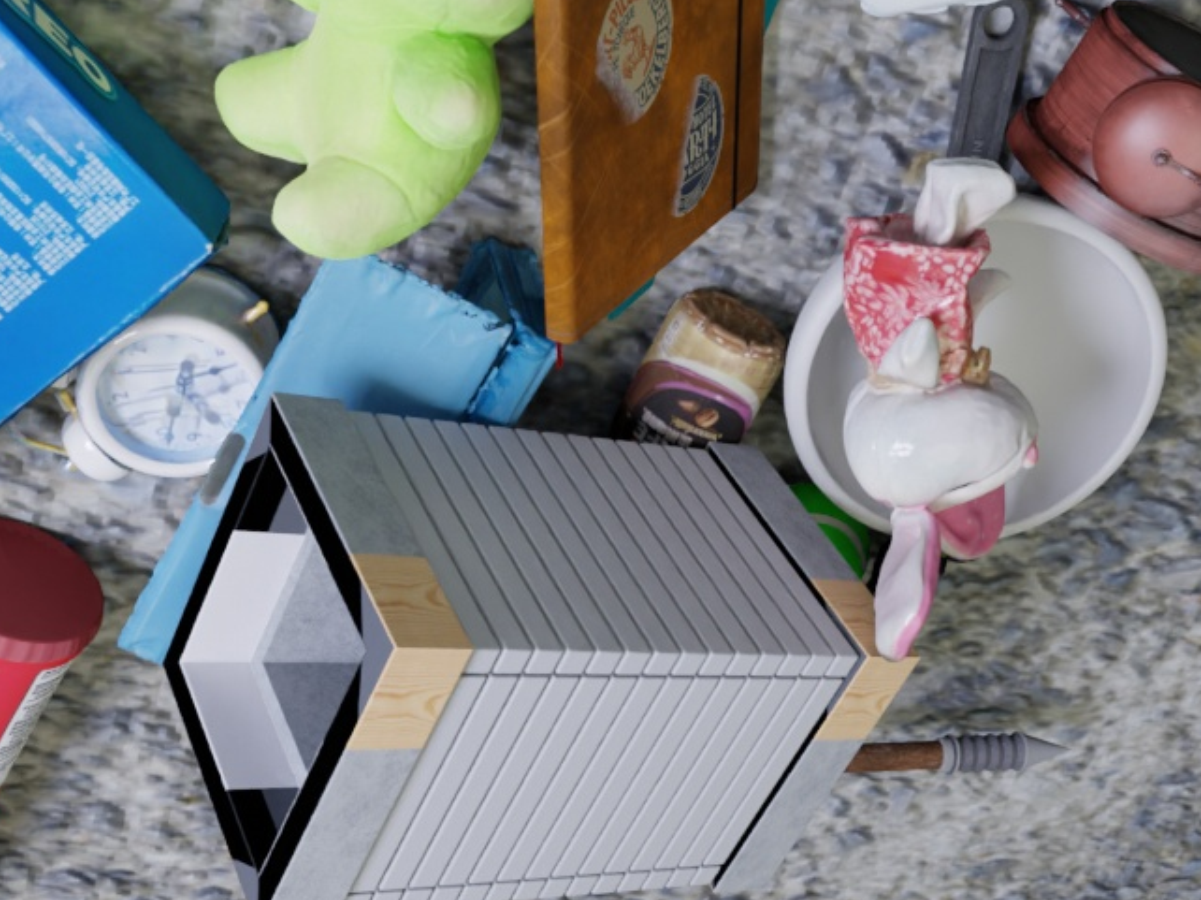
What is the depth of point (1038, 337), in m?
0.771
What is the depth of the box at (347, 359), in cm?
76.6
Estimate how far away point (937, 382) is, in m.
0.674
